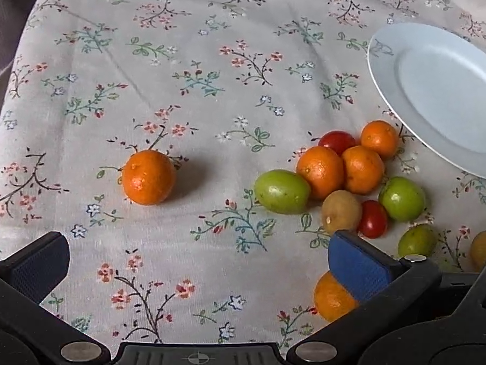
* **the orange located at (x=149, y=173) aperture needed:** 32 mm
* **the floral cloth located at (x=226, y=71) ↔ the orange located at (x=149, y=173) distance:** 136 mm
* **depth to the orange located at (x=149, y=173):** 233 mm
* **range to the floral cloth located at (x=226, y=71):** 333 mm
